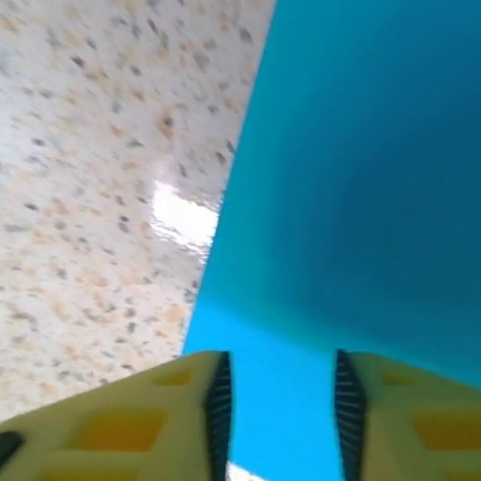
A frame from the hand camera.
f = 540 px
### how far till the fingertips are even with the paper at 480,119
17 millimetres

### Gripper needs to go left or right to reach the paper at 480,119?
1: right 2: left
1

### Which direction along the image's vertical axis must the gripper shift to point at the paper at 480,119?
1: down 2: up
2

